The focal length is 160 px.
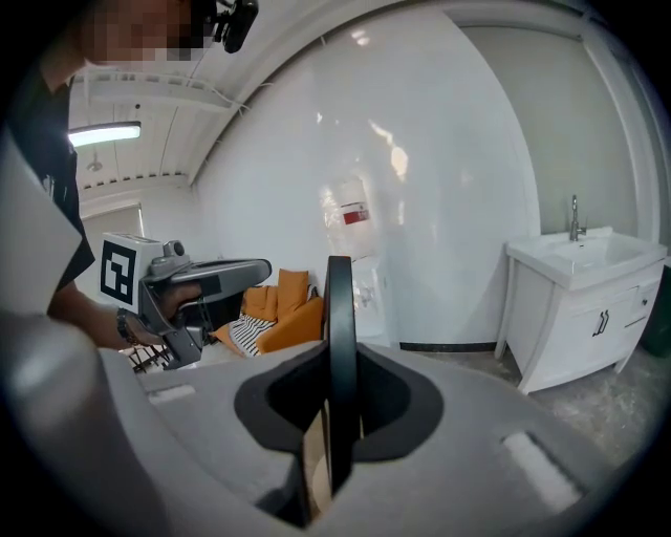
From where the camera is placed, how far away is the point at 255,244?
169.6cm

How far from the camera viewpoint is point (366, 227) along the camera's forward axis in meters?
0.839

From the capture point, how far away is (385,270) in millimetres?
946

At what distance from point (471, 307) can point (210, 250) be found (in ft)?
12.339

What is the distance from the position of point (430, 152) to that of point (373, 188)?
1.317 feet

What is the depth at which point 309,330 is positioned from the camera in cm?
124.7

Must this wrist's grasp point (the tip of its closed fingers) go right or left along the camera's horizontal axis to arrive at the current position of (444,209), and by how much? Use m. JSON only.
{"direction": "right", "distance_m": 0.593}

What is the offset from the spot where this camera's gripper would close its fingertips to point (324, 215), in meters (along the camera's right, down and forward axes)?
(-0.088, -0.335, 0.752)

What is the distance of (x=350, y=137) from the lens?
89.4cm

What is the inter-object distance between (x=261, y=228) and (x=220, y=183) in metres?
1.145

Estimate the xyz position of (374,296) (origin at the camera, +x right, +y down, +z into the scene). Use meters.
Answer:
(0.178, 0.162, 0.830)

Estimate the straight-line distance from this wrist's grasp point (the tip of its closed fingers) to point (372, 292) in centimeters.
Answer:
74.7

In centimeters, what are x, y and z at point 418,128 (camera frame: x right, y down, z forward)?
(44.9, -80.1, 69.8)

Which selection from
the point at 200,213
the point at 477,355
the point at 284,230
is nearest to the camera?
the point at 477,355

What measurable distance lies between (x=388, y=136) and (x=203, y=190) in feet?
9.931

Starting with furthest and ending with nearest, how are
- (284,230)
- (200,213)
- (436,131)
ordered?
(200,213) → (284,230) → (436,131)

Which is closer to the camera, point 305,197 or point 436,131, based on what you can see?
point 436,131

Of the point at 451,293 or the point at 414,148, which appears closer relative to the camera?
the point at 414,148

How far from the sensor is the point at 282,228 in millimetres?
1410

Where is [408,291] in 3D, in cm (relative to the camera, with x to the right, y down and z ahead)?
(45.9, 17.2, 103.8)

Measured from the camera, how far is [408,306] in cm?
107.2

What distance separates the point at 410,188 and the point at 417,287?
25.04 inches

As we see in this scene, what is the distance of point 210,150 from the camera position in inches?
68.05

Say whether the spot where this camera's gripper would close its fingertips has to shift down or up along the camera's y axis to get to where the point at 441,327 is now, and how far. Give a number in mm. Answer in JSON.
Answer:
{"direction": "down", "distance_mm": 393}

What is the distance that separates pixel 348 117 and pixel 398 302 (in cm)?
134.6

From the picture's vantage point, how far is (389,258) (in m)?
1.031

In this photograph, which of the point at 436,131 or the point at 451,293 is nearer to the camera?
the point at 436,131
